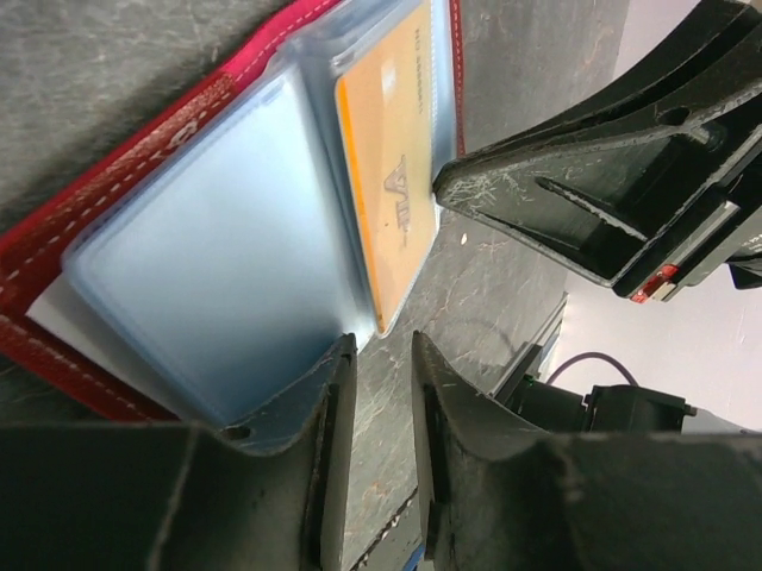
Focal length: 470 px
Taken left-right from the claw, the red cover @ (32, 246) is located 4.9 cm left.
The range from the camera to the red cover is 6.7 cm.
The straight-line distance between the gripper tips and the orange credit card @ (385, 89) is 7.6 cm.
